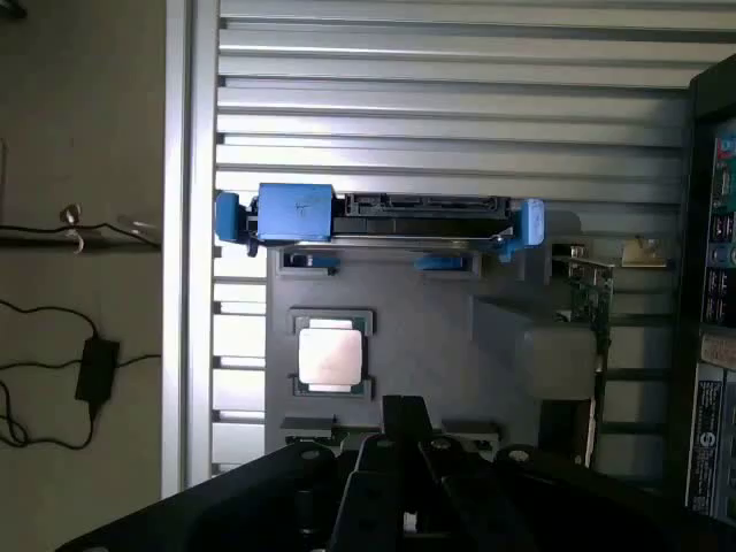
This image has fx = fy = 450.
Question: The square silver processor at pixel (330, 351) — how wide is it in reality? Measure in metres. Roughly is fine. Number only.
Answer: 0.04

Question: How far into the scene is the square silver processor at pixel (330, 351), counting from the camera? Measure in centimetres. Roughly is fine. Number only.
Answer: 30

